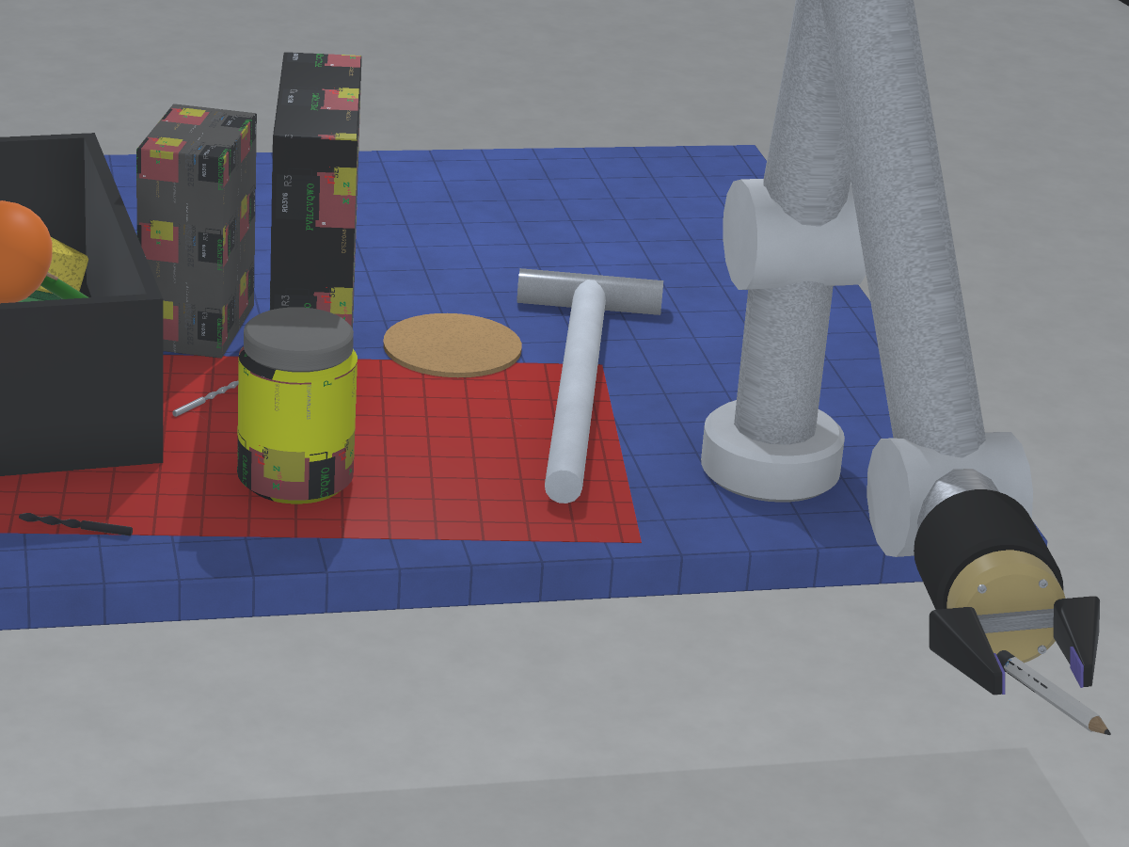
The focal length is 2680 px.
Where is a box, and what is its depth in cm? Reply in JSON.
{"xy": [199, 223], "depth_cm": 188.8}
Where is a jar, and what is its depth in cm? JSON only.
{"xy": [296, 405], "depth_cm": 171.0}
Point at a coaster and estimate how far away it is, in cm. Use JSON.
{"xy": [452, 344], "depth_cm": 197.1}
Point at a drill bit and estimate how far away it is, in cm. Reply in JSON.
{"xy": [202, 399], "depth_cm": 186.5}
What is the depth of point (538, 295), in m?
2.04
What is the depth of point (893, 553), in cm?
162.0
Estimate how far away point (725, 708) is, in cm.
308.8
